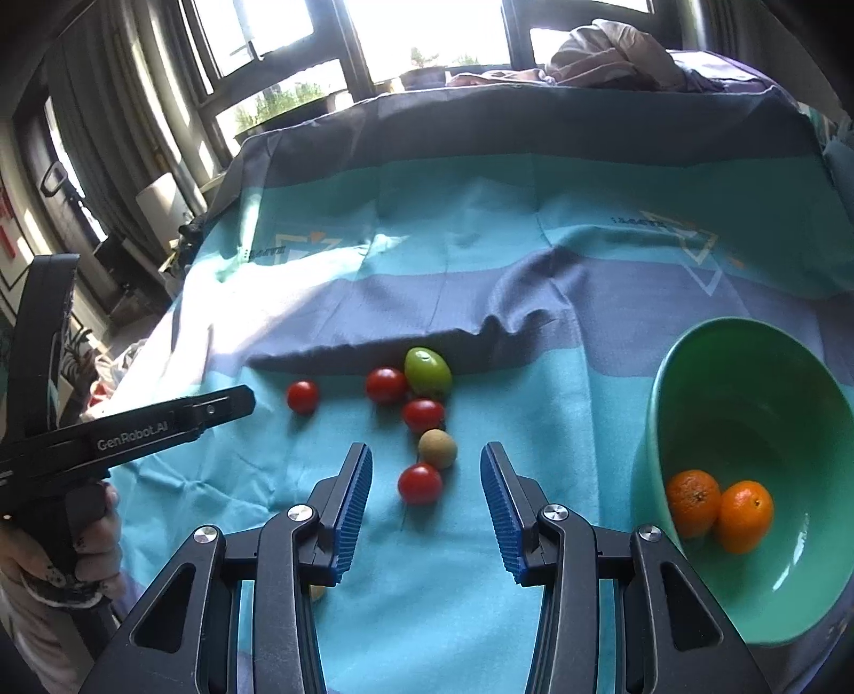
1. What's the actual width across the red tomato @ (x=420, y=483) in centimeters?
2.8 cm
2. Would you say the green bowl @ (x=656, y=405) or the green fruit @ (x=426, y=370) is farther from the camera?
The green fruit
